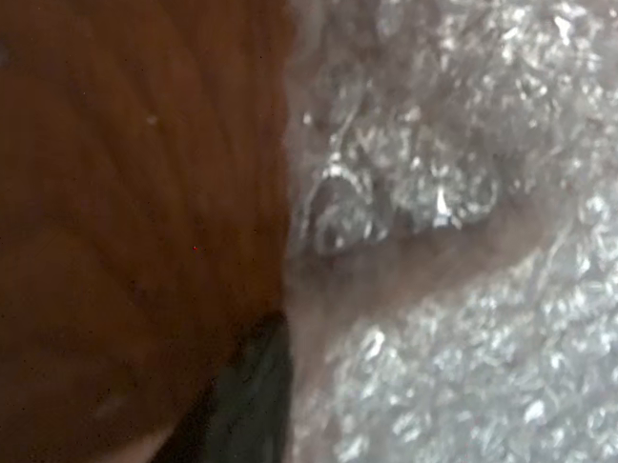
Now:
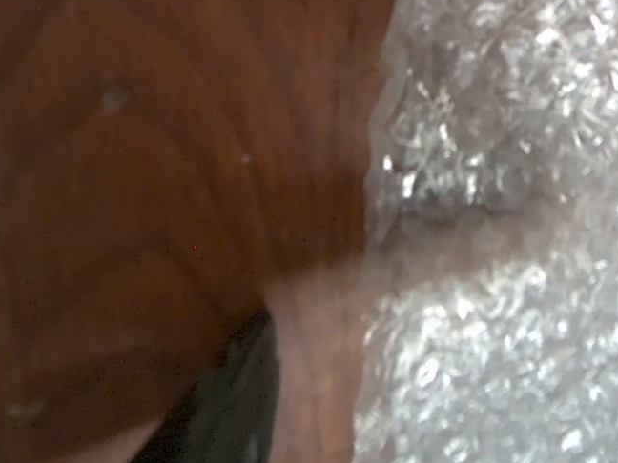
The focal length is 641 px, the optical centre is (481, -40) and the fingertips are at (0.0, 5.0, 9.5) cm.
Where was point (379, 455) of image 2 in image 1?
[321, 438]
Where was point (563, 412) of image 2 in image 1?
[523, 381]
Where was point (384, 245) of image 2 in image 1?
[313, 210]
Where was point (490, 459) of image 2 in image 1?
[447, 436]
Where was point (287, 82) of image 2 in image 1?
[192, 34]
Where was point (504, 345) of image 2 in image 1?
[455, 314]
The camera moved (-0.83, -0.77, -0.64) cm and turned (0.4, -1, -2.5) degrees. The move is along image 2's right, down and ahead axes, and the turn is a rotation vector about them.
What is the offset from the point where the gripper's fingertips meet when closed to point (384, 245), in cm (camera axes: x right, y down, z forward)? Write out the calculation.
In image 1: (313, 210)
Lens distortion: small
Without the rotation = (313, 210) rotated by (-0.4, 1, 2.5) degrees = (314, 207)
Disparity in x = 314 − 384 = -70 px
Pixels from centre = 314 − 481 = -167 px
Depth = (focal length × move right − pixels from centre × move ahead) ÷ disparity = (641 × (-0.83) − (-167) × (-0.64)) ÷ (-70) = (-532.03 − 106.88) ÷ (-70) = -638.91 ÷ (-70) = 9.1 cm
Right of the camera ≈ -1.4 cm
Down from the camera ≈ 3.8 cm
From the fingertips = (right, down, depth) − fingertips = (-1.4, 3.8, 9.1) − (0.0, 5.0, 9.5) = (-1.4, -1.2, -0.4) cm
If I closed now, would that point be between the fingertips? maybe
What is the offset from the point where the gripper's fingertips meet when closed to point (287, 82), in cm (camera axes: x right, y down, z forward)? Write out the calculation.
In image 1: (192, 34)
Lens distortion: small
Without the rotation = (192, 34) rotated by (-0.4, 1, 2.5) degrees = (202, 26)
Disparity in x = 202 − 287 = -85 px
Pixels from centre = 202 − 481 = -279 px
Depth = (focal length × move right − pixels from centre × move ahead) ÷ disparity = (641 × (-0.83) − (-279) × (-0.64)) ÷ (-85) = (-532.03 − 178.56) ÷ (-85) = -710.59 ÷ (-85) = 8.4 cm
Right of the camera = (x − centre x) × depth ÷ focal length = (287 − 481) × 8.4 ÷ 641 = -2.5 cm
Down from the camera = (y − centre y) × depth ÷ focal length = (82 − (-40)) × 8.4 ÷ 641 = 1.6 cm
From the fingertips = (right, down, depth) − fingertips = (-2.5, 1.6, 8.4) − (0.0, 5.0, 9.5) = (-2.5, -3.4, -1.1) cm
If I closed now, would that point be between the fingertips? no
